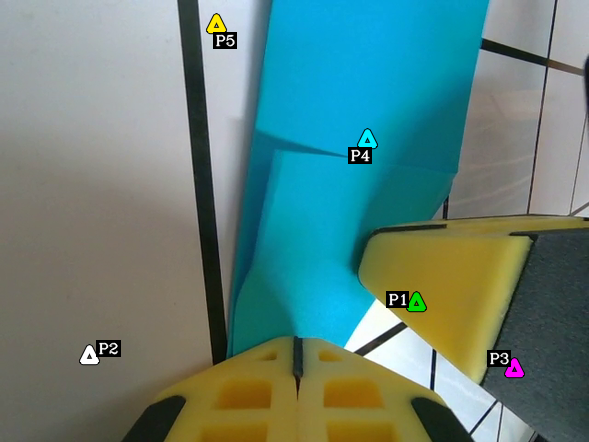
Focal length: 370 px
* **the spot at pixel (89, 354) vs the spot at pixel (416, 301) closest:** the spot at pixel (89, 354)
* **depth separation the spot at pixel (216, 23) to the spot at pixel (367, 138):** 3.3 cm
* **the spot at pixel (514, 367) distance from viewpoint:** 8.0 cm
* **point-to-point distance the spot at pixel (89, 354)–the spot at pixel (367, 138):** 8.2 cm
